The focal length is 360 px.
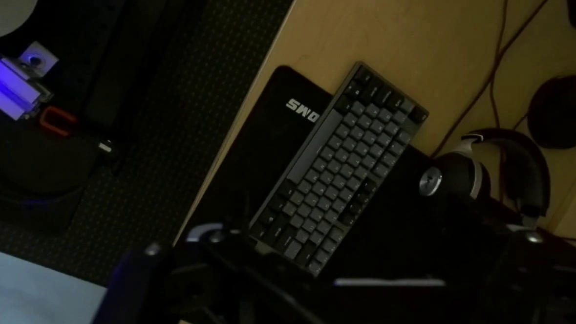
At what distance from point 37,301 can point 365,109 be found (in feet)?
3.97

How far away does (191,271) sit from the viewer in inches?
4.33

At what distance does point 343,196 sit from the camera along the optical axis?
516mm

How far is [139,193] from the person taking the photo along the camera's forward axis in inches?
49.82

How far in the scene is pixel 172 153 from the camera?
49.76 inches

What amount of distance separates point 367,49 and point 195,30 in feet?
2.78

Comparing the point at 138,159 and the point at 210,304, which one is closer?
the point at 210,304

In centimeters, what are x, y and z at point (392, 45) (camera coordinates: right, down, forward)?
(15.0, -16.8, 51.7)

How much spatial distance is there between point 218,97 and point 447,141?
2.871ft

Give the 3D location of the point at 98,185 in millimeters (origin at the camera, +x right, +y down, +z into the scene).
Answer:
(-652, 81, 1225)

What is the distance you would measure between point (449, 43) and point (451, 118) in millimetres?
111

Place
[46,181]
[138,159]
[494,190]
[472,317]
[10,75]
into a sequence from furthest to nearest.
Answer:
1. [138,159]
2. [494,190]
3. [46,181]
4. [10,75]
5. [472,317]

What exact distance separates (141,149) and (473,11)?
3.503ft

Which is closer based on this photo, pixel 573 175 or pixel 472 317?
pixel 472 317

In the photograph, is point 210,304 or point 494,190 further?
point 494,190

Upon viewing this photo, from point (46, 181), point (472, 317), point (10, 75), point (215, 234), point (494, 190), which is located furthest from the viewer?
point (494, 190)

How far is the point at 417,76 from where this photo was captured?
53.1cm

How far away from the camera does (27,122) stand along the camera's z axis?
1.530ft

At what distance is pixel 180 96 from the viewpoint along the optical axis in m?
1.23

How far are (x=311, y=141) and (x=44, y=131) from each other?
1.178 ft

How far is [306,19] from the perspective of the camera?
19.03 inches

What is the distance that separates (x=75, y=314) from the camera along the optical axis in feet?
3.82

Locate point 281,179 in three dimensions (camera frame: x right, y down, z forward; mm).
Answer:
(-9, 24, 503)
